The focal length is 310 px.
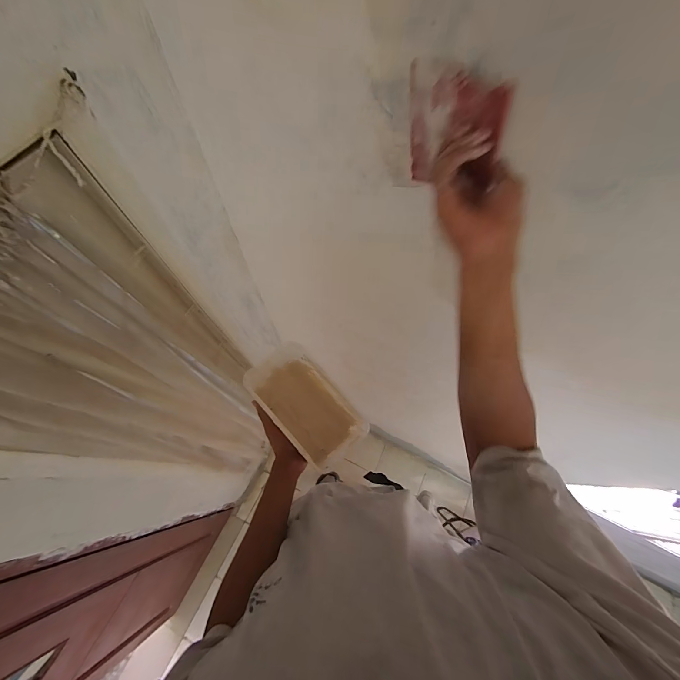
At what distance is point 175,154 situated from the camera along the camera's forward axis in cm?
51.3

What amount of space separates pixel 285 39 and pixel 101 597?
4.672 ft

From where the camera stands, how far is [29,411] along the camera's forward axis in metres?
0.428

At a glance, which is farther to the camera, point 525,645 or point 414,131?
point 414,131

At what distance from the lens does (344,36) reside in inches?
12.58

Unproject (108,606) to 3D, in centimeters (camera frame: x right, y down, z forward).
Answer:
(-73.8, 84.9, 98.6)

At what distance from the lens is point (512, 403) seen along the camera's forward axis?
1.165 feet

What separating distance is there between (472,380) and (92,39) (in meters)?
0.589

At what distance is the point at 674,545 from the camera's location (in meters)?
1.185

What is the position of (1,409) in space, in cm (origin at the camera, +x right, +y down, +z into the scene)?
(-44.0, 9.0, 40.2)

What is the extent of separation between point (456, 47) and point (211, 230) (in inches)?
21.24

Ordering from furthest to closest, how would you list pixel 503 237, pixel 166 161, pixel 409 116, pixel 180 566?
pixel 180 566 > pixel 166 161 > pixel 409 116 > pixel 503 237

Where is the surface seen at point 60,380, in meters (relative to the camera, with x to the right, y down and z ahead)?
(-0.402, 0.058, 0.446)

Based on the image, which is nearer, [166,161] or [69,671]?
[166,161]

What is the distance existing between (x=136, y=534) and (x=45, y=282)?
885 mm

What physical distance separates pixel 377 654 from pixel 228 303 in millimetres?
779

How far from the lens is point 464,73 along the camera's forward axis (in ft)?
0.948

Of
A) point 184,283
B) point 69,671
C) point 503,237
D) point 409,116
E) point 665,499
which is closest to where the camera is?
point 503,237

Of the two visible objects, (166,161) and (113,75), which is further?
(166,161)

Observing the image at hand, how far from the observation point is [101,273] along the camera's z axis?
472mm

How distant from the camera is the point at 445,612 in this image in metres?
0.222

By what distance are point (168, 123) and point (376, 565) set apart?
0.654 meters

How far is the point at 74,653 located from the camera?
932 mm
